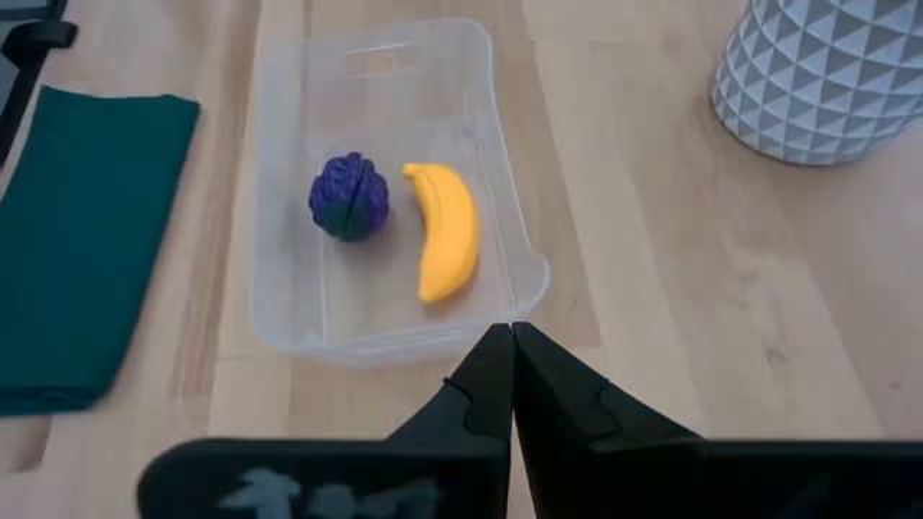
1. What should the robot do to move the fruit near (x=348, y=201) to where the banana near (x=443, y=195) is? Give the distances along the camera's left/right, up/down and forward/back.
5.5 cm right, 0.5 cm up, 1.3 cm forward
2. In this gripper camera view, is the fruit near (x=348, y=201) narrow enough to fit between fingers that open to 8 cm? (yes/no)
yes
